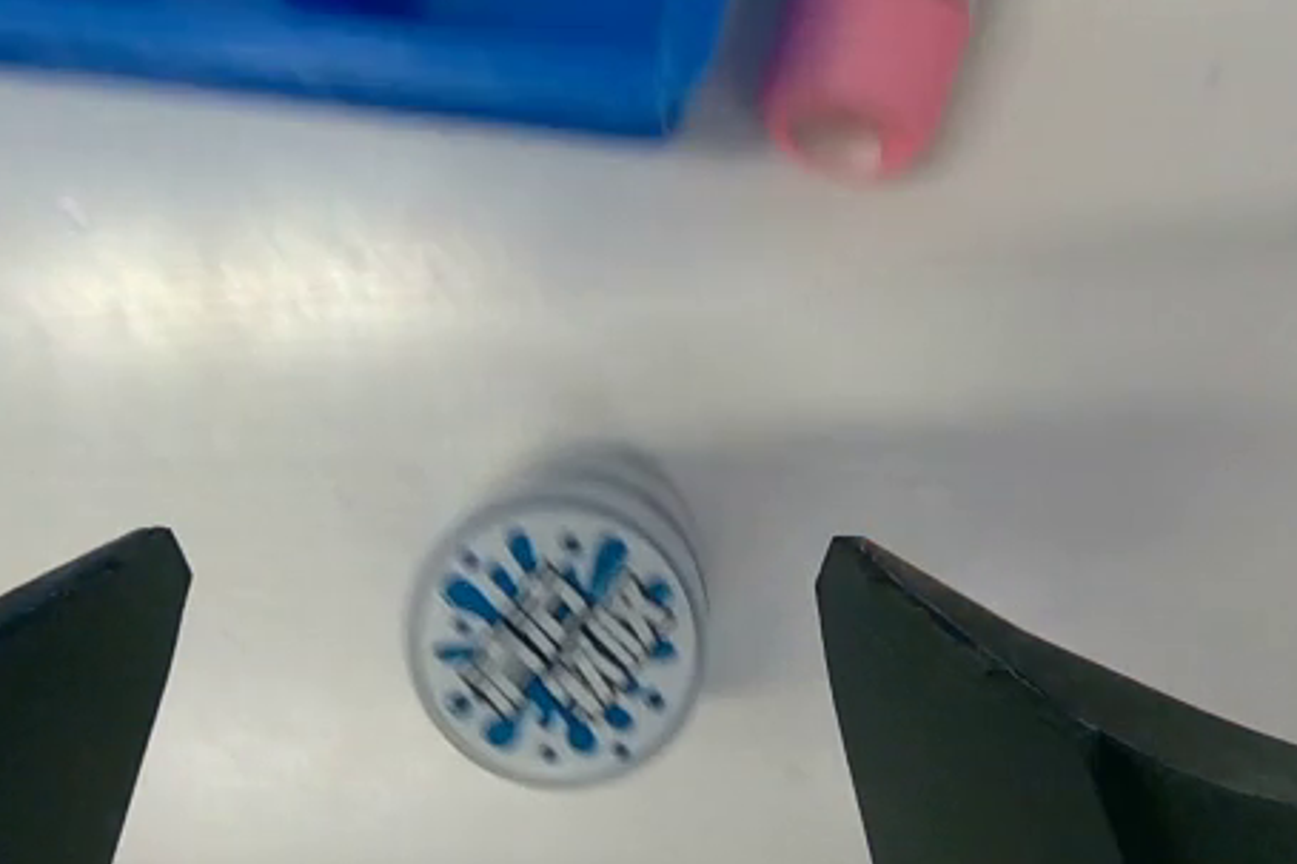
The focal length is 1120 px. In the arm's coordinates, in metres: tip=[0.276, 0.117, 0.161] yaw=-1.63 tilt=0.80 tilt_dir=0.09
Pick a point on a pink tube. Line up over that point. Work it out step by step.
Pink tube: pixel (885, 4)
Going straight down, the gripper lands at: (601, 442)
Offset right in the picture ≈ 0.063 m
Offset up in the picture ≈ 0.099 m
Picture right, in the arm's axes = (cos(yaw), sin(yaw)) = (cos(-1.63), sin(-1.63)) = (-0.059, -0.998)
Picture up, in the arm's axes = (-sin(yaw), cos(yaw)) = (0.998, -0.059)
Move = offset right × picture right + offset up × picture up = 0.063 × (-0.059, -0.998) + 0.099 × (0.998, -0.059) = (0.095, -0.069) m
New position = tip + move = (0.276, 0.117) + (0.095, -0.069) = (0.371, 0.048) m
Length of the move = √(0.095² + (-0.069)²) = 0.117 m
Lined up before the move (within 0.02 m)? 0.117 ≥ 0.02, so no
